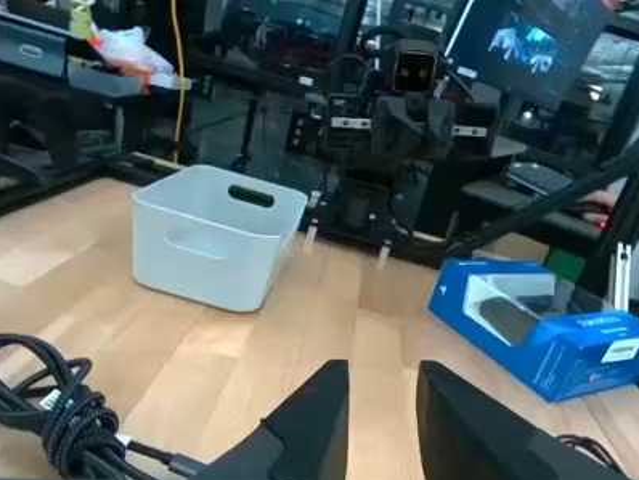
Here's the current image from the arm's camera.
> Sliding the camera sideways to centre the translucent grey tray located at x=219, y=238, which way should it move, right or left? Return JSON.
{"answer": "left"}
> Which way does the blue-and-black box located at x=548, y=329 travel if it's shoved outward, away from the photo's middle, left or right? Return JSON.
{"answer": "right"}
